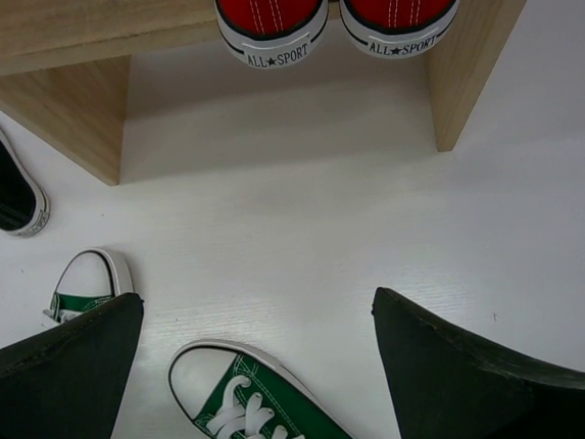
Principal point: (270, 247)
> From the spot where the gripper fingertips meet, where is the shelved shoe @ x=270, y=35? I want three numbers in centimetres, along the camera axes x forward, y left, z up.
5.9, -0.5, 13.0
